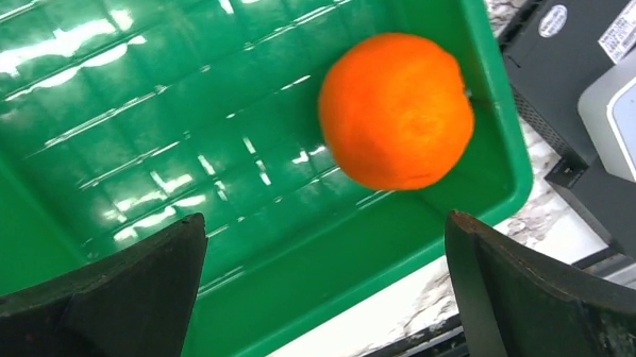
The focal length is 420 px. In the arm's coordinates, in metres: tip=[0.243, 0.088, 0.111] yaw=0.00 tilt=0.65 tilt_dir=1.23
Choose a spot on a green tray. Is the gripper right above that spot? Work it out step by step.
Green tray: at (171, 40)
Going straight down, the gripper lands at: (293, 163)
Offset right in the picture ≈ -0.058 m
Offset up in the picture ≈ 0.068 m
Picture right, in the arm's axes = (cos(yaw), sin(yaw)) = (cos(0.00), sin(0.00)) = (1.000, 0.000)
Picture up, in the arm's axes = (-sin(yaw), cos(yaw)) = (0.000, 1.000)
Move = offset right × picture right + offset up × picture up = -0.058 × (1.000, 0.000) + 0.068 × (0.000, 1.000) = (-0.058, 0.068) m
Goal = tip + move = (0.243, 0.088) + (-0.058, 0.068) = (0.185, 0.156) m
Distance to move = √((-0.058)² + 0.068²) = 0.089 m
Lined up (within 0.02 m)? 0.089 ≥ 0.02, so no
